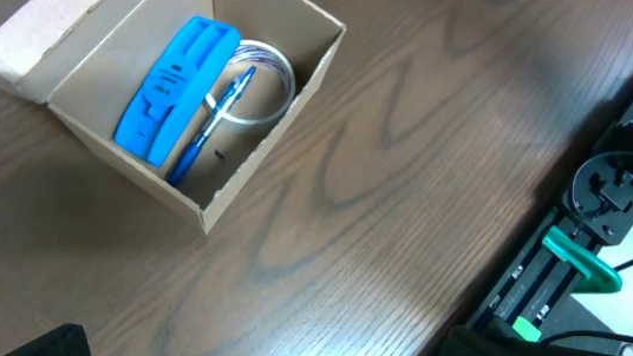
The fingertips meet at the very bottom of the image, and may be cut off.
Where's the blue eraser relative to the claw, left or right?
left
Estimate the sideways and vertical offset of the box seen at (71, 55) from the gripper's line of sight. Use mm.
left: 140 millimetres, up: 52 millimetres
The blue pen is to the right of the end effector, true?
no
Please report the up or down distance, in the wrist camera image, between the gripper's pointing line and the blue pen. Use mm.
up: 20 millimetres
What's the vertical misalignment between the gripper heading and the blue eraser, seen in the wrist cam in mm?
up: 29 millimetres
Work out how far the blue eraser is from the camera's viewpoint. Use mm.
approx. 336 millimetres
